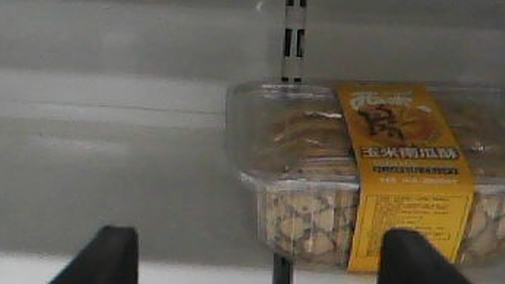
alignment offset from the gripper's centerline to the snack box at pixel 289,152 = 2.4 centimetres right; 14.2 centimetres down.
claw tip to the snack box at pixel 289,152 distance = 37.6 centimetres.
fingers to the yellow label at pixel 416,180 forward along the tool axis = 30.7 centimetres.
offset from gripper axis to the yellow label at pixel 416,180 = 10.3 centimetres right; 14.4 centimetres down.
